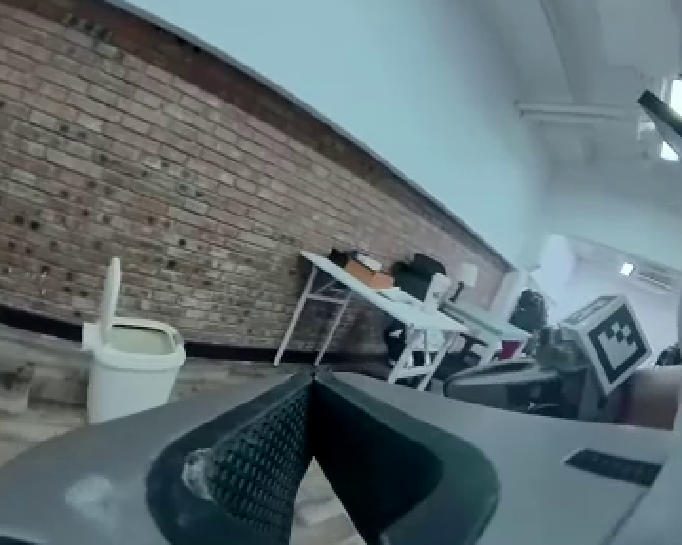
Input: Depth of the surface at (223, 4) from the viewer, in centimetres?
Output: 78.1 centimetres.
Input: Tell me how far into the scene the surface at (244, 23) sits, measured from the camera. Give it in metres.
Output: 0.863 metres.
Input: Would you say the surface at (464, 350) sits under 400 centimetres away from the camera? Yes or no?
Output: Yes.
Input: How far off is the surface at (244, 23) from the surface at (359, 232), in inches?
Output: 52.9 inches.
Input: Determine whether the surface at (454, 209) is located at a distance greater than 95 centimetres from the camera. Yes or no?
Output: Yes.
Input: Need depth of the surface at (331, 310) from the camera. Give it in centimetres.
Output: 196.5 centimetres.
